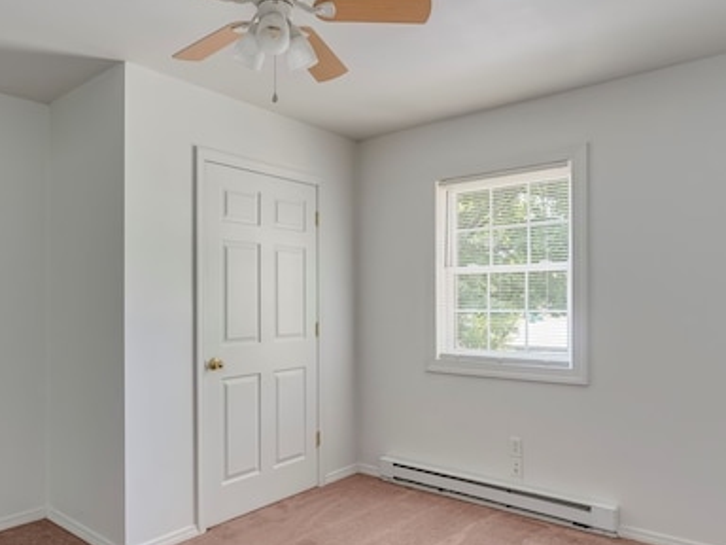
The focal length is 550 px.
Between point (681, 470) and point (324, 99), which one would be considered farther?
point (324, 99)

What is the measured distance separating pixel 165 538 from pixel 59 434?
922 millimetres

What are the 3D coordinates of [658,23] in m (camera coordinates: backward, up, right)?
(-2.49, 1.05, 1.26)

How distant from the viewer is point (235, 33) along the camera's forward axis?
202 centimetres

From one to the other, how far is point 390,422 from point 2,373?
2446 millimetres

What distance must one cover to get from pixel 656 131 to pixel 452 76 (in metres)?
1.08

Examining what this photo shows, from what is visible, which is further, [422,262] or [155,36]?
[422,262]

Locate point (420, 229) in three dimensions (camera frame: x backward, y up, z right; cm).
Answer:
(-381, 28, 38)

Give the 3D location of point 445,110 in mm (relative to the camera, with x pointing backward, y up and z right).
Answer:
(-3547, 997, 504)

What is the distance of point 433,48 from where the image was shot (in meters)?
2.67

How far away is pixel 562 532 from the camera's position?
2953mm

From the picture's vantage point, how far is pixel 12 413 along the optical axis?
3.04 metres

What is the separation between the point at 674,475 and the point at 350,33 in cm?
265

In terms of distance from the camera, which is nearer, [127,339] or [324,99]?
[127,339]

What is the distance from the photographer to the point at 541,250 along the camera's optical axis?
3364mm

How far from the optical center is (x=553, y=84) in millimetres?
3141

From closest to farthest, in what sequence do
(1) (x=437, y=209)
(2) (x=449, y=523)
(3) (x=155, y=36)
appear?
(3) (x=155, y=36), (2) (x=449, y=523), (1) (x=437, y=209)

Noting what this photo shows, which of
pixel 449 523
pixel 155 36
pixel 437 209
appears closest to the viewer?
pixel 155 36

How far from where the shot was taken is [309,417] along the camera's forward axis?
366cm

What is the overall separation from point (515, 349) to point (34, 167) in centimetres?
308

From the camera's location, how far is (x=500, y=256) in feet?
11.6

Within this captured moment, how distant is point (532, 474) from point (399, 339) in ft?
3.97

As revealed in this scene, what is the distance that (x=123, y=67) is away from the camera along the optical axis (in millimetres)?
2756
